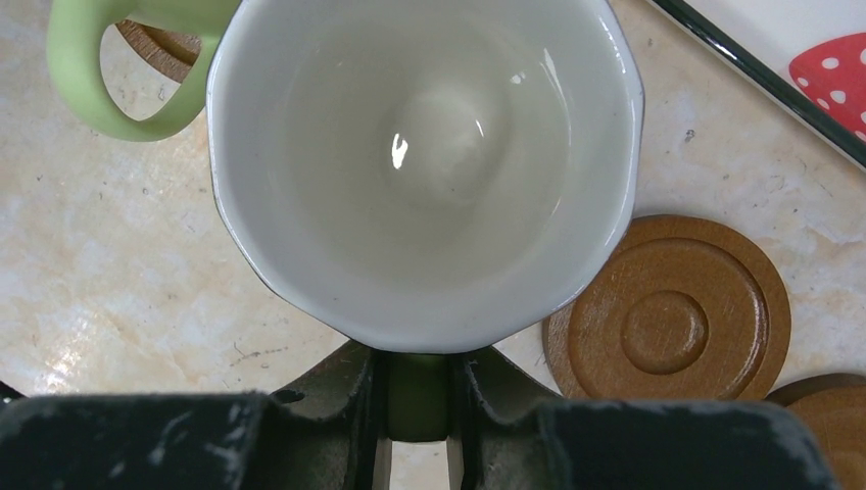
(1) Would a 1 cm advance of the gripper leave its fingertips short of the spot where they're even with the pale yellow-green cup @ (80, 89)?
A) No B) Yes
Solution: B
(2) To place the pale yellow-green cup @ (80, 89) at the strawberry-print tray @ (791, 41), which direction across the image would it travel, left or right?
A) right B) left
Solution: A
(3) Versus the pale yellow-green cup @ (80, 89), is the coaster @ (672, 331) further right or further left in the image?
A) right B) left
Solution: A
(4) Moving the pale yellow-green cup @ (80, 89) so it sits at the strawberry-print tray @ (791, 41): farther from the camera, or closer to the camera?
A) closer B) farther
Solution: B
(5) in the picture, is the coaster @ (672, 331) down or up relative to the pale yellow-green cup @ (80, 89)?
A) down B) up
Solution: A
